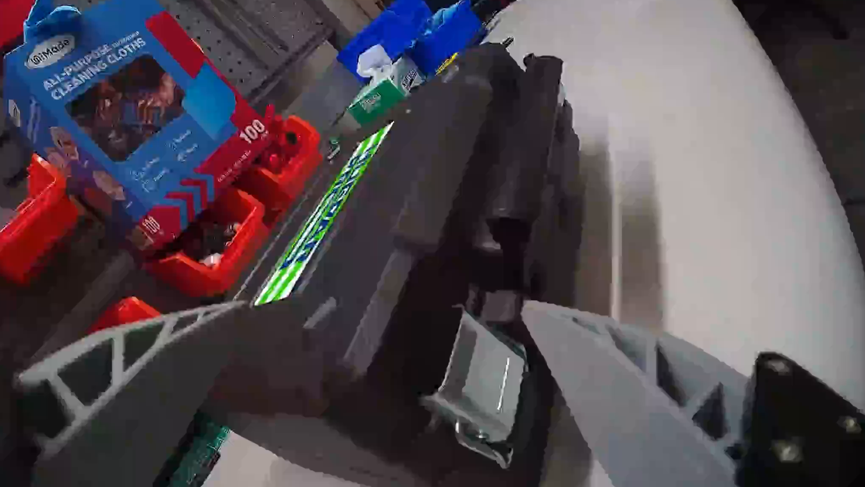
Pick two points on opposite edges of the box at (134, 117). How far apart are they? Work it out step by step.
Real span: about 23.1 cm
Opposite edges: (55, 33), (213, 201)
Apparent span = sqrt((213 - 55)^2 + (201 - 33)^2) = 231 px
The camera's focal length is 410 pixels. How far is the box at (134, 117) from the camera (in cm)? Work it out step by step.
Depth = focal length * real span / apparent span = 410 * 23.1 / 231 = 41.0 cm
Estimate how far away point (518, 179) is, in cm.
14.9
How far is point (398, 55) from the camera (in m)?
0.790
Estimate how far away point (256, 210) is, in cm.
46.2
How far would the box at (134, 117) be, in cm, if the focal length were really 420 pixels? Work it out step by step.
Depth = focal length * real span / apparent span = 420 * 23.1 / 231 = 42.0 cm
